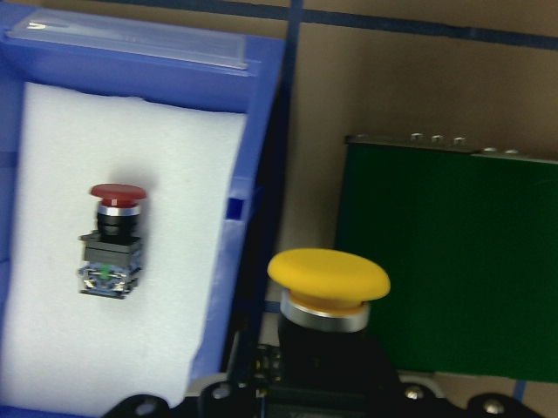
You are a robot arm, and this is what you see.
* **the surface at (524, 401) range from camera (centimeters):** 35.9
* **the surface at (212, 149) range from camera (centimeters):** 30.3
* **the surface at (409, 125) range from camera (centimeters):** 32.9
